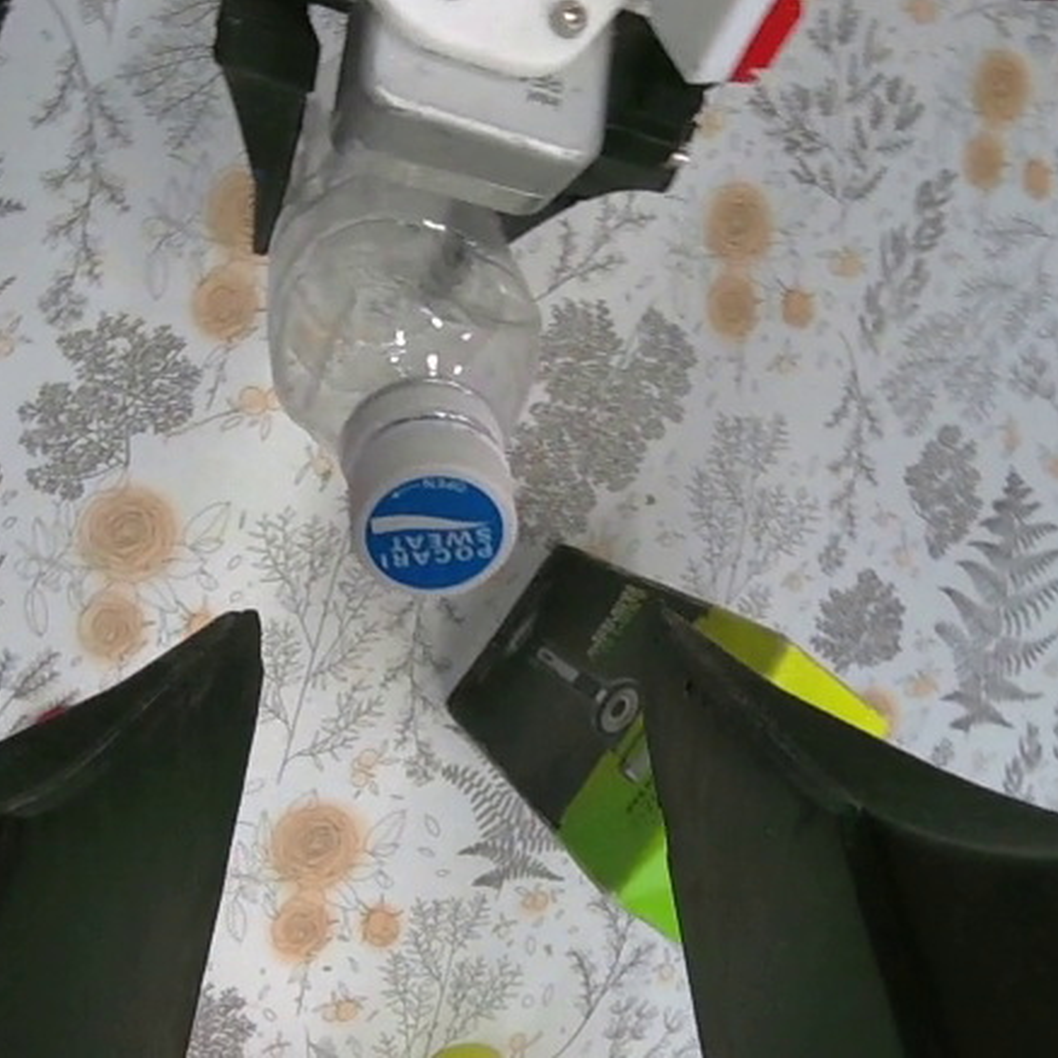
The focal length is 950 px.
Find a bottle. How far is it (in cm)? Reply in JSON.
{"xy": [399, 303], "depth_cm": 19.1}
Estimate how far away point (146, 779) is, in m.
0.10
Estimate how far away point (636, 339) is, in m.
0.47
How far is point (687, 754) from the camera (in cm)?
11.4
